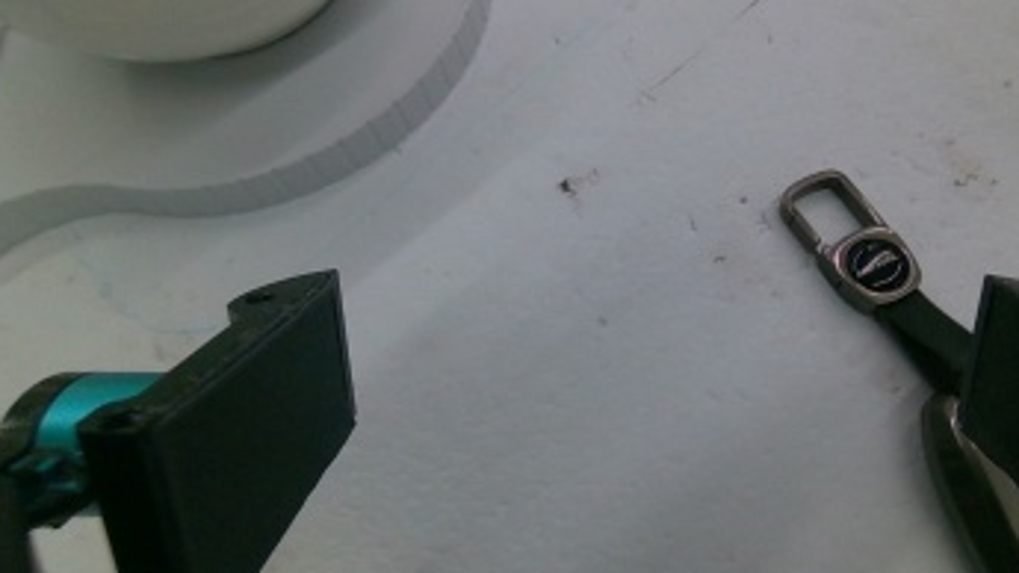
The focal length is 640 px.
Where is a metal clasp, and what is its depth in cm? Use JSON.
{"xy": [866, 264], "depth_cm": 16.9}
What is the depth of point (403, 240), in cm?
18.9
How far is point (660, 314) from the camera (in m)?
0.17
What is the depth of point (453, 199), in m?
0.19
